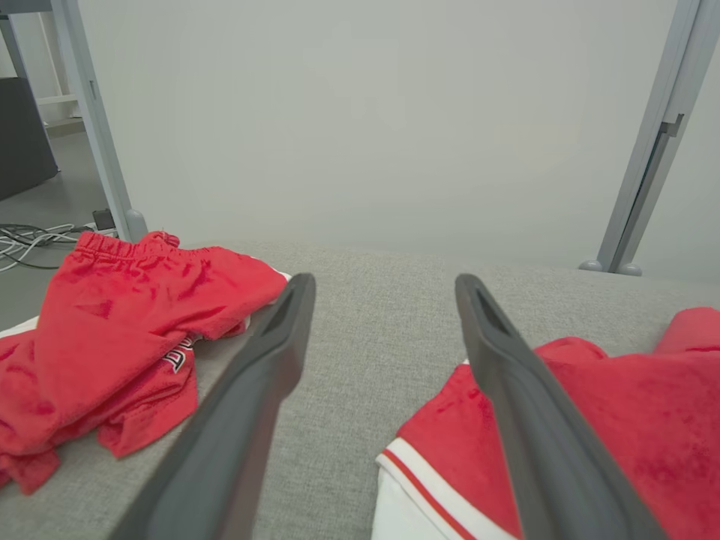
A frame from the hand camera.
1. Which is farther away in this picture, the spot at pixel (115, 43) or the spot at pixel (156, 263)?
The spot at pixel (115, 43).
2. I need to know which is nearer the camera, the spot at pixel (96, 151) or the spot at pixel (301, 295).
Closer: the spot at pixel (301, 295)
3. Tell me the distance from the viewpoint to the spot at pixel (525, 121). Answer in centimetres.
Somewhere near 56 cm.
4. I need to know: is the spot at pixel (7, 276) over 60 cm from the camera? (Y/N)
Y
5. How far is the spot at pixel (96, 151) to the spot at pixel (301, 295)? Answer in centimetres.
It comes to 95 cm.
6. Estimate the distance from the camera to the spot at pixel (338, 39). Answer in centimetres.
About 58 cm.
